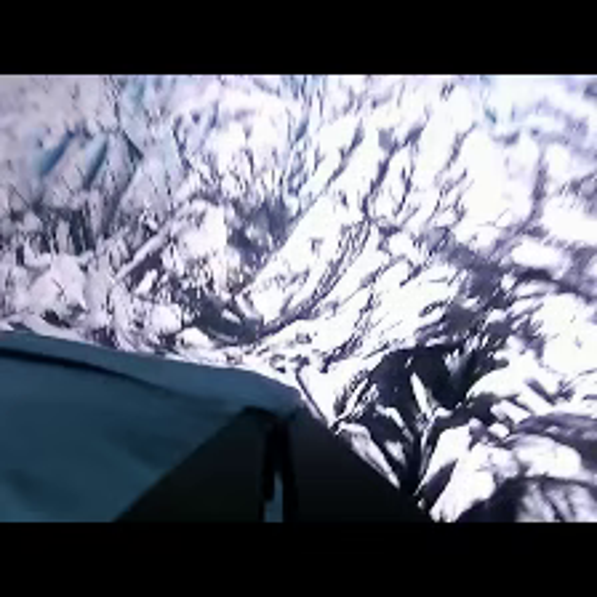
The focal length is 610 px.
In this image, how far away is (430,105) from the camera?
0.50 m

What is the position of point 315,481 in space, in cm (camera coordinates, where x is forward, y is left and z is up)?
(13.5, -1.2, -3.3)

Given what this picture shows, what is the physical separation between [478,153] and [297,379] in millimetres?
228

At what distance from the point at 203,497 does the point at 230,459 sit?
0.057 feet

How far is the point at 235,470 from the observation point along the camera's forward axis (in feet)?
0.45

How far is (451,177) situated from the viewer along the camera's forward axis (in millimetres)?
484

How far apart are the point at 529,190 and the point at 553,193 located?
17 millimetres

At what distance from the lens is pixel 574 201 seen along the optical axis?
0.45m

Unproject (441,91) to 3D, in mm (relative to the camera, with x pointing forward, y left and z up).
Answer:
(505, -150, 198)

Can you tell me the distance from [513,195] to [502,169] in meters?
0.02

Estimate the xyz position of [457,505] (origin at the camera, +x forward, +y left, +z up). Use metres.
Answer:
(0.427, -0.138, -0.121)

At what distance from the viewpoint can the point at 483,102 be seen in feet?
1.61

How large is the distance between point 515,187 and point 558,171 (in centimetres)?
3.0

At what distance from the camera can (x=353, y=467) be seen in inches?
5.63

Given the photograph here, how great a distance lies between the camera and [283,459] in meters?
0.18

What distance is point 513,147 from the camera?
474mm

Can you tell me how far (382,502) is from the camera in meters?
0.13
